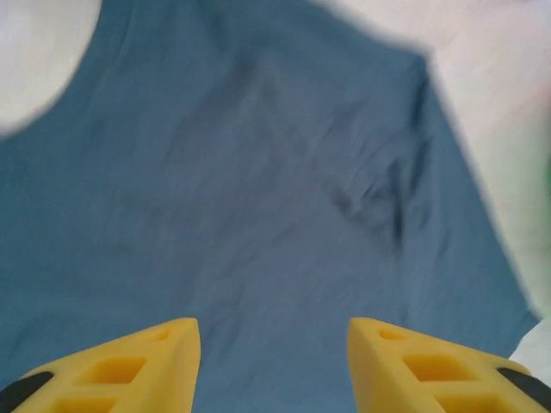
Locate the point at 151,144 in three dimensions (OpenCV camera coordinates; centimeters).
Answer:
(-9.0, -4.7, 25.3)

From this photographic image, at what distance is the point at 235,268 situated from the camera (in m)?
0.289

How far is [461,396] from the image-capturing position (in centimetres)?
5.8

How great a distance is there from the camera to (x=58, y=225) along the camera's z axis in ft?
0.762

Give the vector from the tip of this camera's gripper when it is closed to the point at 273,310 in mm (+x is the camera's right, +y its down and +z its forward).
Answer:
(2, 58, 215)

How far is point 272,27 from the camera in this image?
0.285 metres

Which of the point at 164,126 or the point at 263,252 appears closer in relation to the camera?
the point at 164,126

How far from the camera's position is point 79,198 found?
236mm

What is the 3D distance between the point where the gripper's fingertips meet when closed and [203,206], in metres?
0.192

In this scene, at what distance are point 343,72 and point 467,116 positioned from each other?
18.2 centimetres

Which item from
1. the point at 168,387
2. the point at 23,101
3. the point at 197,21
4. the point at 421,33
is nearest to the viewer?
the point at 168,387

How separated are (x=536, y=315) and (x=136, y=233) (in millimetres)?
563

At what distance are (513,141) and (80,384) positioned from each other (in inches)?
20.70

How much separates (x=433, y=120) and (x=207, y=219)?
0.272 meters

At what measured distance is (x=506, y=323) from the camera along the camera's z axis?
1.515ft

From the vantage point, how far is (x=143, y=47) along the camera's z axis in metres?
0.245

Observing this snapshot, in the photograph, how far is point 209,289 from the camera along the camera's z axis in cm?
28.1

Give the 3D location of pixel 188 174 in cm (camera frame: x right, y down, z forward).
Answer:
(-6.5, -2.6, 26.6)

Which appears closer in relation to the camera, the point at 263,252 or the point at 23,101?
the point at 23,101

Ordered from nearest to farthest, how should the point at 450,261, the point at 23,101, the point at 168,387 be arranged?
the point at 168,387, the point at 23,101, the point at 450,261

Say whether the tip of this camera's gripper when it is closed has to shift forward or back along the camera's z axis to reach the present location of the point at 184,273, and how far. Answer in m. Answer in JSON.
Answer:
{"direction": "forward", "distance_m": 0.179}

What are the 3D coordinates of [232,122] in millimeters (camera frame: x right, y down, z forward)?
(-31, -70, 278)

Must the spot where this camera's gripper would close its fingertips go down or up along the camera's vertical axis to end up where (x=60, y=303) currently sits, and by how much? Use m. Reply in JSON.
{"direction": "down", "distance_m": 0.033}

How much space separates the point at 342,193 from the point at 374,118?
83mm

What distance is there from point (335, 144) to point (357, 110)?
0.043 metres

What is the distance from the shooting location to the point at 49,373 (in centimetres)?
6.3

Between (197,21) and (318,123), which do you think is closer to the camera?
(197,21)
